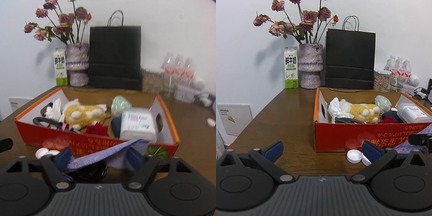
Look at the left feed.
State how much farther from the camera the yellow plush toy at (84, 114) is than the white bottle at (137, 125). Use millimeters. 80 millimetres
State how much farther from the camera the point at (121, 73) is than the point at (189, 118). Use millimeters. 200 millimetres
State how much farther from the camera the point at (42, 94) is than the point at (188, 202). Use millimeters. 531 millimetres
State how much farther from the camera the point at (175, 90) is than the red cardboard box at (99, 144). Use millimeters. 344 millimetres
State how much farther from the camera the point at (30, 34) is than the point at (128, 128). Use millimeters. 481 millimetres
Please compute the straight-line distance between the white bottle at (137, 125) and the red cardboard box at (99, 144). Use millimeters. 74 millimetres
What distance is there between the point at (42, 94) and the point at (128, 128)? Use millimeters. 526 millimetres
